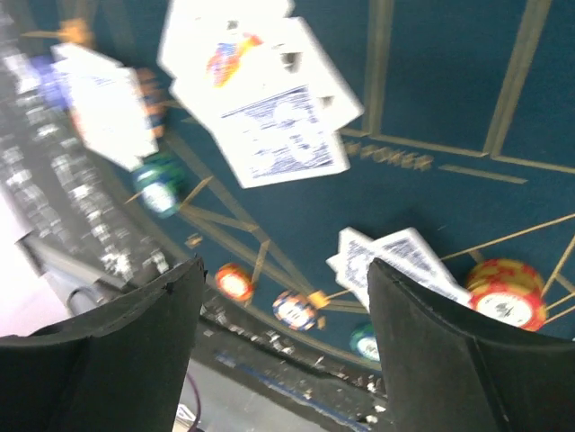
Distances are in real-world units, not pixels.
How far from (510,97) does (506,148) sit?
0.97 inches

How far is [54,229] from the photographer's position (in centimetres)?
54.6

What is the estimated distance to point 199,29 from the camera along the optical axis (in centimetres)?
21.5

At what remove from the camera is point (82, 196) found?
43.4cm

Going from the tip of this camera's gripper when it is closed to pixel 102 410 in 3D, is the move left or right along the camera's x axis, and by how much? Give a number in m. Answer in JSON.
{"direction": "left", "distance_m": 0.036}

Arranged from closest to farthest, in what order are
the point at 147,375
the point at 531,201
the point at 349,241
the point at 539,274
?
the point at 147,375, the point at 531,201, the point at 539,274, the point at 349,241

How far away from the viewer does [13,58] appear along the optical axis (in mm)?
336

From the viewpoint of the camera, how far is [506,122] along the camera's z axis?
165mm

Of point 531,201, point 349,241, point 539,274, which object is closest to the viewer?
point 531,201

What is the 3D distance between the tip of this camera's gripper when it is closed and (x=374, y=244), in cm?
10.1

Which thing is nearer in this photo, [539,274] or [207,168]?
[539,274]

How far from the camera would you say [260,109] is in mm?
227

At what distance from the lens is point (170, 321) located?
0.108 m

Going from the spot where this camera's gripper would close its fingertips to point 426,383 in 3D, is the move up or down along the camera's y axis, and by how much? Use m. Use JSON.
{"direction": "down", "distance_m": 0.021}

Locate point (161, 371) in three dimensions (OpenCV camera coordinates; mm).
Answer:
(-36, 44, 101)

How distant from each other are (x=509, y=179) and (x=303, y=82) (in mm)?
122

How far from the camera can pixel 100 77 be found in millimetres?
252

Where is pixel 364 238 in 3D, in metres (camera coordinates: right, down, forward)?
(0.051, 0.012, 0.237)

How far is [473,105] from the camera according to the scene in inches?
6.59

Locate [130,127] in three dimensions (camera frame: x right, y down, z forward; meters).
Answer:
(-0.119, -0.070, 0.266)

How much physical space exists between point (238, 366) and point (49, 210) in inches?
14.06

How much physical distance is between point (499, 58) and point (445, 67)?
0.022m

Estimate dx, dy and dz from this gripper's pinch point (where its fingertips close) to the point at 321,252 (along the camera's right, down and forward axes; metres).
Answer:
(0.028, 0.006, 0.128)

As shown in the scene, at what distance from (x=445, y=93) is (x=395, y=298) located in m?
0.113

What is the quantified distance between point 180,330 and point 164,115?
0.205 m

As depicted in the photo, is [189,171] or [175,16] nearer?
[175,16]

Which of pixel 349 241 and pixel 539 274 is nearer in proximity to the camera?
pixel 539 274
